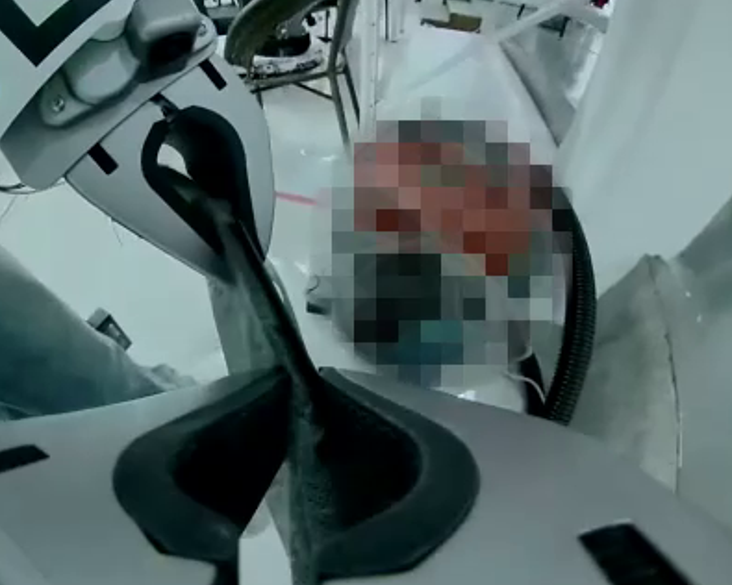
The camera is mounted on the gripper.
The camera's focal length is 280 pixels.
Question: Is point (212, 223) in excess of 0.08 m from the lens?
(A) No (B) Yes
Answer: (B) Yes

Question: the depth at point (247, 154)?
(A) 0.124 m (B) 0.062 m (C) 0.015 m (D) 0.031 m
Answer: (A) 0.124 m

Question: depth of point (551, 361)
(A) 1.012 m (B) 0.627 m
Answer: (B) 0.627 m

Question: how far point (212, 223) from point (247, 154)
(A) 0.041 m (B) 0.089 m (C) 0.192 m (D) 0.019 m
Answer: (A) 0.041 m

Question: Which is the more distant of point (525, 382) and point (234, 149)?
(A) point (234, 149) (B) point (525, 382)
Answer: (B) point (525, 382)

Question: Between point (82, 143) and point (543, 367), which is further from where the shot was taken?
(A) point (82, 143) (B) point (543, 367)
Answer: (B) point (543, 367)

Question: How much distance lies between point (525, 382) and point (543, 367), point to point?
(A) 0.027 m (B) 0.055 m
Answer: (B) 0.055 m

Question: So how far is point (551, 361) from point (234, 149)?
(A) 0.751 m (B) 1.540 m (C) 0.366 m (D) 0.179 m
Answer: (A) 0.751 m

